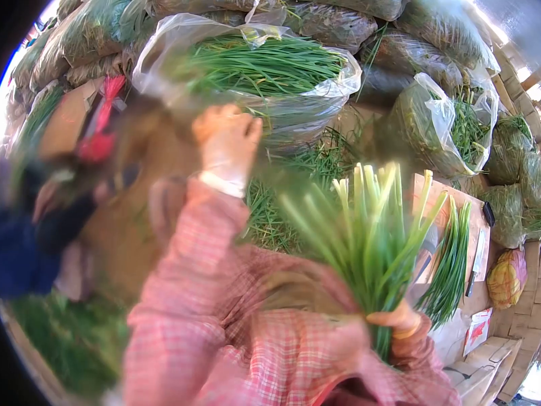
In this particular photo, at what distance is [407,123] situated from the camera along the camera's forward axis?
59.9cm

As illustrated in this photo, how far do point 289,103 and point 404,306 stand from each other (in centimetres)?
54.7

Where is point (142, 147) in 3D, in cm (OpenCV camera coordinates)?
(-58.3, -24.3, 78.6)

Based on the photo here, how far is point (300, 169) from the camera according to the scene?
0.769 metres

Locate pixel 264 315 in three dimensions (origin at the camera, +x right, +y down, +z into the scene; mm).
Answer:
(-13, 170, 282)

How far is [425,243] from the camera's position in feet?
1.579

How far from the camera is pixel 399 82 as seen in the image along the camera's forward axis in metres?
0.723

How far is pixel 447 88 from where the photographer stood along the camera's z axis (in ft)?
2.166

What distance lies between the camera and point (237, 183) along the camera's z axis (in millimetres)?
249

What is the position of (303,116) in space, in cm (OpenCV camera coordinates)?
(9.7, -26.9, 59.9)

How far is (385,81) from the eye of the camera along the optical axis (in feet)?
2.446

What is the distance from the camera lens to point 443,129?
418mm

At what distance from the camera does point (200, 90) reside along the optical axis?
1.531 ft
